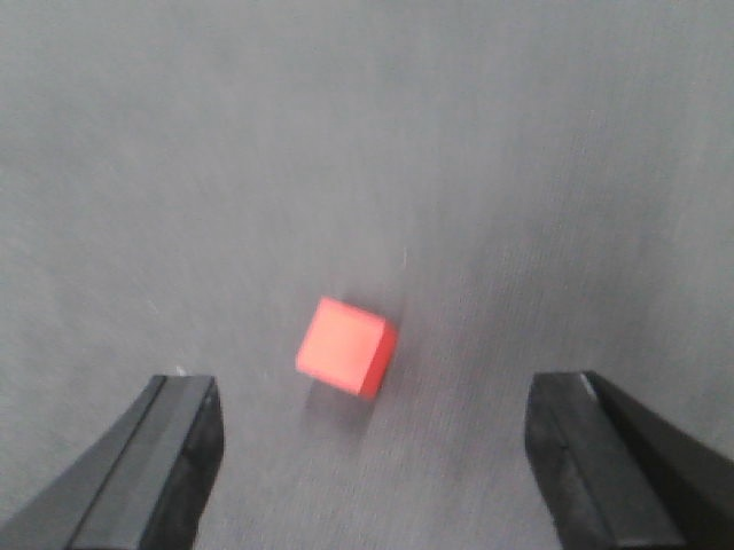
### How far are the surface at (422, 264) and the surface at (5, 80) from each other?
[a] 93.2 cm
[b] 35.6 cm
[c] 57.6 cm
[b] 35.6 cm

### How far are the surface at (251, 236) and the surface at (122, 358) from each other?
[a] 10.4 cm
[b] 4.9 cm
[a] 10.4 cm

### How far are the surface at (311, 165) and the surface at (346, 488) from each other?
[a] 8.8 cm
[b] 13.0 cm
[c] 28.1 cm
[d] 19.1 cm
[d] 19.1 cm

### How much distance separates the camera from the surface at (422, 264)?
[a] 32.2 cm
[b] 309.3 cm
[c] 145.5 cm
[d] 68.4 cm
[a] 32.2 cm

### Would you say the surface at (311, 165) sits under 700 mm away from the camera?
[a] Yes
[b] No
[a] Yes

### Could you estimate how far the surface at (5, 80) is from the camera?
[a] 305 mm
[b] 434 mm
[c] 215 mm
[b] 434 mm

